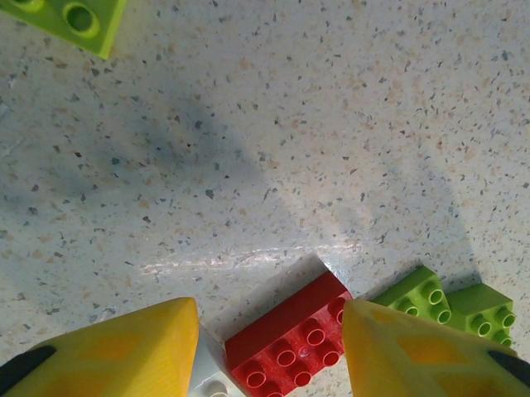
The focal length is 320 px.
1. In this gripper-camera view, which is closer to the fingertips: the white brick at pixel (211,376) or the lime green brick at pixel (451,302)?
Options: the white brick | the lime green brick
the white brick
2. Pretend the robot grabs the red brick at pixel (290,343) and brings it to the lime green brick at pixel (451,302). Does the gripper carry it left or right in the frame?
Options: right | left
right
